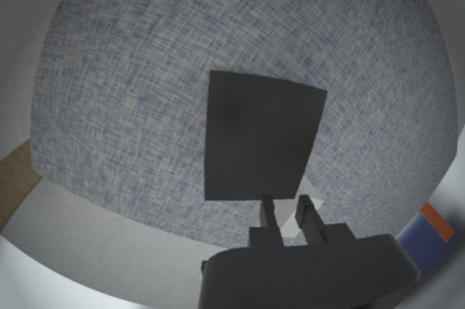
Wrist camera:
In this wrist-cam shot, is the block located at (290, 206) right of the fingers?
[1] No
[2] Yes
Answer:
2
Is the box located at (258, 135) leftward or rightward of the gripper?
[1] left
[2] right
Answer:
1
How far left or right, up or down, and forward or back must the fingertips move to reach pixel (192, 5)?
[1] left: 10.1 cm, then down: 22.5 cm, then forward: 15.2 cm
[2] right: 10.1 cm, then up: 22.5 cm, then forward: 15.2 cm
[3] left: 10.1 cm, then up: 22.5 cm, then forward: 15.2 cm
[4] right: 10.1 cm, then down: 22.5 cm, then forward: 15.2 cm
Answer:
3
